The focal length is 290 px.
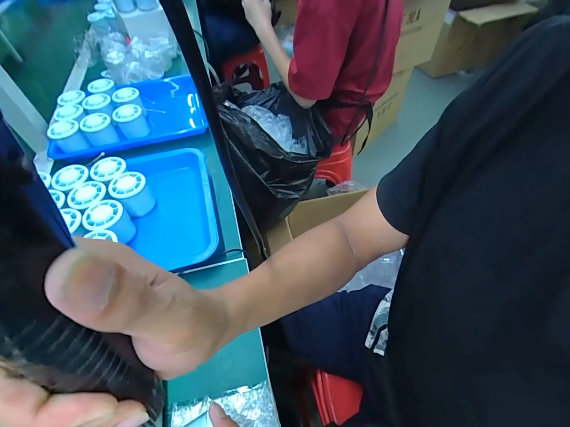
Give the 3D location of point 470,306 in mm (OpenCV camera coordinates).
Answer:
(143, 72, 226)

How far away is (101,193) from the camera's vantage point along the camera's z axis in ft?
1.540

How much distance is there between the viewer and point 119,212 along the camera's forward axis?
1.449 ft

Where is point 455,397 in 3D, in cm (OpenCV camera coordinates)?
(14.6, 15.7, 25.0)

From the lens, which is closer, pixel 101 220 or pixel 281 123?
pixel 101 220

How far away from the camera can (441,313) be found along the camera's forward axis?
0.257 m

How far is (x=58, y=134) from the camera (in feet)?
1.878

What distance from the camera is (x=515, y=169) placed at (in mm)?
206

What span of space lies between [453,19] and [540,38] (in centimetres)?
205.6

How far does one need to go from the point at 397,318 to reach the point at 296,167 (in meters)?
0.503

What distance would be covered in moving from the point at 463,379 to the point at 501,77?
0.241 m

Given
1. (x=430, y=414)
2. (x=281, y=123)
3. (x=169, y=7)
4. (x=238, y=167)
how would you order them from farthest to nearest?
(x=281, y=123) > (x=238, y=167) > (x=430, y=414) > (x=169, y=7)

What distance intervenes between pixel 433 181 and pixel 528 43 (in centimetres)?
11.7

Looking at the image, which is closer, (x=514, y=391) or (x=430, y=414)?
(x=514, y=391)

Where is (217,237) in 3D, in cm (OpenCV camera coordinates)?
(-10.1, 3.6, 43.8)

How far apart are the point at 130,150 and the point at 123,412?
24.03 inches

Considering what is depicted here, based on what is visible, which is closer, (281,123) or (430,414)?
(430,414)

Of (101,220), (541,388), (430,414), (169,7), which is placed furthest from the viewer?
(101,220)

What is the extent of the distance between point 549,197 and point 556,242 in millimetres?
30

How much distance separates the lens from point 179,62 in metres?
0.887

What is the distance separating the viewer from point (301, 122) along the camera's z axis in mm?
948

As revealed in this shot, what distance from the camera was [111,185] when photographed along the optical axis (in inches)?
18.89

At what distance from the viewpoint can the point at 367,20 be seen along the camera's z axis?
68.3 centimetres
